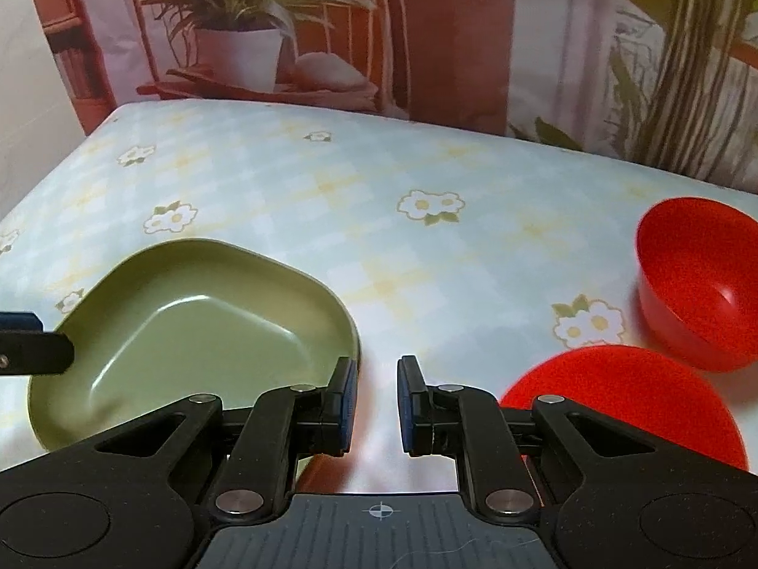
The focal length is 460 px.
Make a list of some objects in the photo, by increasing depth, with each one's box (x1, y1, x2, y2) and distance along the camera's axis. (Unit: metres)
1. red plate: [501, 345, 748, 469], 0.167 m
2. green plastic bowl: [28, 238, 359, 451], 0.191 m

